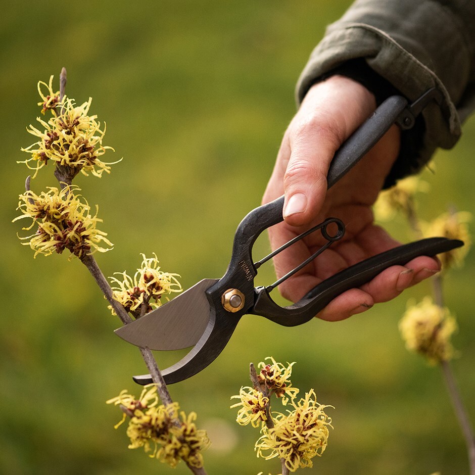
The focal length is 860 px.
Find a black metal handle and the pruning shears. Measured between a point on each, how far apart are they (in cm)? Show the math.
Black metal handle: pixel (347, 281), depth ≈ 43.0 cm
Pruning shears: pixel (236, 285), depth ≈ 39.2 cm
Offset across the image ≈ 5.5 cm
Depth offset = 43.0 - 39.2 = 3.8 cm
Total distance = √(offset across the image² + depth offset²) = √(5.5² + 3.8²) = 6.7 cm
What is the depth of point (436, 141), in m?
0.495
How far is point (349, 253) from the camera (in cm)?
50.6
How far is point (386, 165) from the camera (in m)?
0.524
